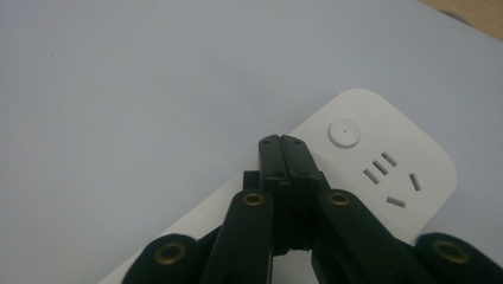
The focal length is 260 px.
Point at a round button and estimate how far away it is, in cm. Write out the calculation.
Position in the image: (344, 131)
Endpoints: (329, 133), (358, 133)
Size in pixels = 358 - 329 = 29 px
True size ≈ 1.4 cm
Depth = focal length · true size / size in pixels = 260 · 1.4 / 29 = 12.6 cm
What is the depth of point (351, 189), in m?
0.110
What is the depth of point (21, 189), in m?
0.135
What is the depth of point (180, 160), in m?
0.145
